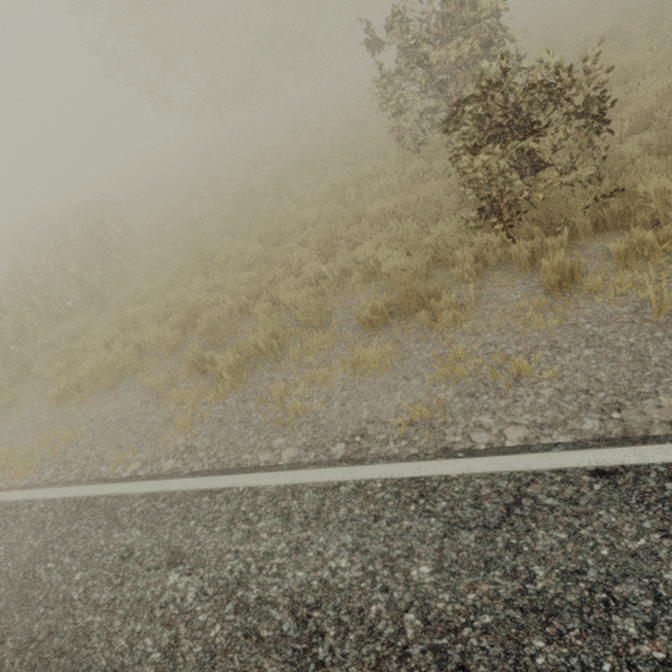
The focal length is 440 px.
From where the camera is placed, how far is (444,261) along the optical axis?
24.5 feet

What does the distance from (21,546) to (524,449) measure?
5.65m

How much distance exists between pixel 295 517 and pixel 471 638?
5.62ft

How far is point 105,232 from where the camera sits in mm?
15435

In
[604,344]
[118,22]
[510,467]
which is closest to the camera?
[510,467]

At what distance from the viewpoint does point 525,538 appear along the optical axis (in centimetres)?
336

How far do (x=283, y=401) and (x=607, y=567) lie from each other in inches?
147

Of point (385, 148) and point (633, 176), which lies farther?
point (385, 148)

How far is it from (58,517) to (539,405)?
18.5 feet

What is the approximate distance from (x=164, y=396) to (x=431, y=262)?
15.8 feet

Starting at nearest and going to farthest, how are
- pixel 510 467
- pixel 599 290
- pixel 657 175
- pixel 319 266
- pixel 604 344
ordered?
pixel 510 467 < pixel 604 344 < pixel 599 290 < pixel 657 175 < pixel 319 266

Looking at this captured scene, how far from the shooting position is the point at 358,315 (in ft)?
20.4

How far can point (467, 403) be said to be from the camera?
15.6ft

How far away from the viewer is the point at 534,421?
430 cm

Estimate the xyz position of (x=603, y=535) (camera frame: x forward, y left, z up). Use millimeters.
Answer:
(3215, -1774, -1325)

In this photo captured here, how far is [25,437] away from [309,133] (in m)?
17.2

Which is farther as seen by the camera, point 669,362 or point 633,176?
point 633,176

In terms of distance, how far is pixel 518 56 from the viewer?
8527 mm

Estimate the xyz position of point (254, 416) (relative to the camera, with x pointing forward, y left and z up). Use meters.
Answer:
(5.81, 1.09, -1.04)

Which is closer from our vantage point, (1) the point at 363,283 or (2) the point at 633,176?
(2) the point at 633,176

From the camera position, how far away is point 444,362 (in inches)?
211

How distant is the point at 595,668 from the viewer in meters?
2.69

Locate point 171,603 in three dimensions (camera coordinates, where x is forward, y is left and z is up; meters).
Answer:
(3.86, 1.44, -2.30)
